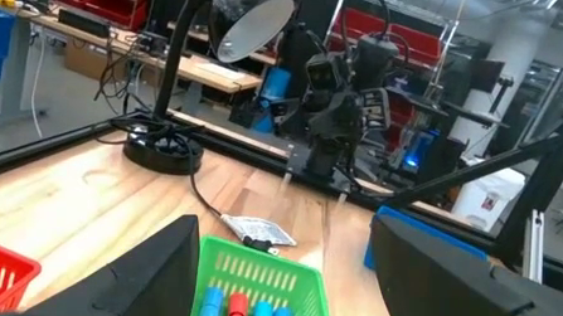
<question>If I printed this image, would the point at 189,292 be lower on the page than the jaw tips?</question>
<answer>yes</answer>
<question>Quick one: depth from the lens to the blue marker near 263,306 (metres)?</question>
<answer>0.364</answer>
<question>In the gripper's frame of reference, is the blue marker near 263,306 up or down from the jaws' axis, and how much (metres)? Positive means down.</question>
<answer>0.188</answer>
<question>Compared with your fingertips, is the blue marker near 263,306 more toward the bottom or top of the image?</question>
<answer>bottom</answer>
